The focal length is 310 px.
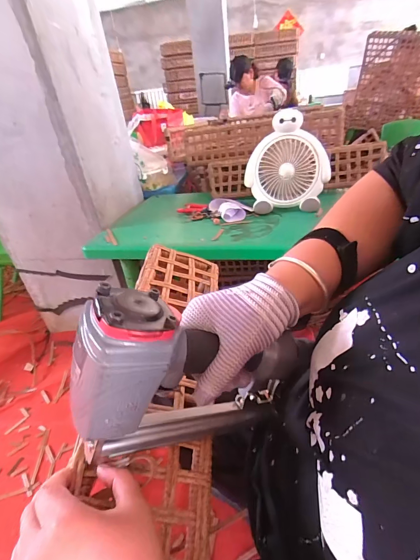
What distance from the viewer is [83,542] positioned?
6.94 inches

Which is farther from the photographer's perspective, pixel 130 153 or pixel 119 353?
pixel 130 153

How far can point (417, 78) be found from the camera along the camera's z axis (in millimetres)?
2106

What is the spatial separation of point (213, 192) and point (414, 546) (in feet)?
4.076

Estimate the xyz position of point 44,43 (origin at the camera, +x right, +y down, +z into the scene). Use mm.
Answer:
(-435, -616, 917)

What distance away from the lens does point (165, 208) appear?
1.245 m

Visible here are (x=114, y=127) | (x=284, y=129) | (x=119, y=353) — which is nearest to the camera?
(x=119, y=353)

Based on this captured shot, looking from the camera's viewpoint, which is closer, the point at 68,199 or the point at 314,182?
the point at 314,182

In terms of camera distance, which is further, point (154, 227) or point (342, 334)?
point (154, 227)

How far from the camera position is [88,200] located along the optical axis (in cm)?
108.8

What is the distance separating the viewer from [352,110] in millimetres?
2264

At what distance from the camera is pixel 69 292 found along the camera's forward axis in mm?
1334

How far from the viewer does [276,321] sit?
0.808 ft

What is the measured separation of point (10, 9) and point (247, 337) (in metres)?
1.052

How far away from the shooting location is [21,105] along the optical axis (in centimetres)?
97.6

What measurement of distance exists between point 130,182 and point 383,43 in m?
1.744

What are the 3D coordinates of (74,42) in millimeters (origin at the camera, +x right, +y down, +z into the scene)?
(-396, -692, 1022)

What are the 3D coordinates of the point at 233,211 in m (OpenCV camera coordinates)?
(0.080, -0.215, 1.036)

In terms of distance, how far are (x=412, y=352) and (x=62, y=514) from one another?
0.798 feet

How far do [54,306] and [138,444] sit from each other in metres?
1.294

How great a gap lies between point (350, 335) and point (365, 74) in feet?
7.932

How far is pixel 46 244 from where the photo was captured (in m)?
1.229

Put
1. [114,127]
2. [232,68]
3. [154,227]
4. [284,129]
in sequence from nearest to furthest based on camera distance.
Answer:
[284,129] → [154,227] → [114,127] → [232,68]
